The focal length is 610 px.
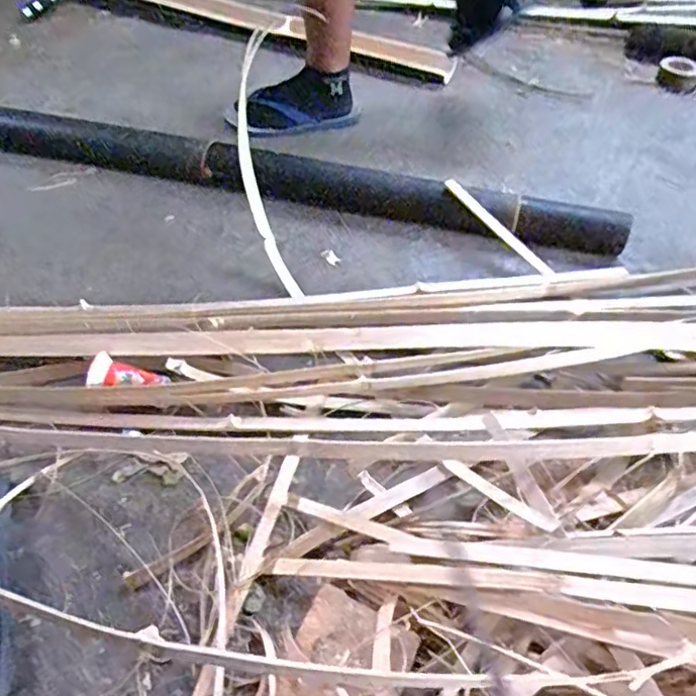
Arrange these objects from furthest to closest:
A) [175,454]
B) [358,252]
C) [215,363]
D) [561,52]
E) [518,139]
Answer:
[561,52], [518,139], [358,252], [215,363], [175,454]

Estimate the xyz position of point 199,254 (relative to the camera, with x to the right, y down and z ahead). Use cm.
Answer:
(-25.7, -15.9, 106.2)

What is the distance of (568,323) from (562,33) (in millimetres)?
966

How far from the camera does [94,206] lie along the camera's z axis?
1.105 meters

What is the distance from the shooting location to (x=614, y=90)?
134.2 centimetres

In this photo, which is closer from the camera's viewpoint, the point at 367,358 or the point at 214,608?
the point at 214,608

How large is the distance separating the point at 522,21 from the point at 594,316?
972mm

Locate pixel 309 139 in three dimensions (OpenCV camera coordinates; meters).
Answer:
(-0.075, -0.395, 1.205)

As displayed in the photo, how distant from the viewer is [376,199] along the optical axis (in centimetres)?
107.7

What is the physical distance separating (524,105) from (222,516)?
1.068 m

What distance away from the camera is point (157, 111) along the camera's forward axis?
1.399 m

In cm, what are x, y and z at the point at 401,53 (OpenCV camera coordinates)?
(11.0, -61.2, 133.4)

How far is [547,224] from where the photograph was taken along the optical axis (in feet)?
3.271

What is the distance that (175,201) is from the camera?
1106 mm

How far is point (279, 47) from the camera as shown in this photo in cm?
143.0

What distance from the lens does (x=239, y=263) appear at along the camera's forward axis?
104.9 cm

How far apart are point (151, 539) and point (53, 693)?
0.580 ft

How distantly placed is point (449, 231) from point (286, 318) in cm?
34.6

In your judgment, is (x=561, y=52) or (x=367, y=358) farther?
(x=561, y=52)

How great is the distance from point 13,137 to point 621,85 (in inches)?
48.10

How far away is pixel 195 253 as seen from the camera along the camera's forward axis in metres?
1.062

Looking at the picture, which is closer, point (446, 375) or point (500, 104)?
point (446, 375)

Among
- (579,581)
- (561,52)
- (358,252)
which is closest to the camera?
(579,581)
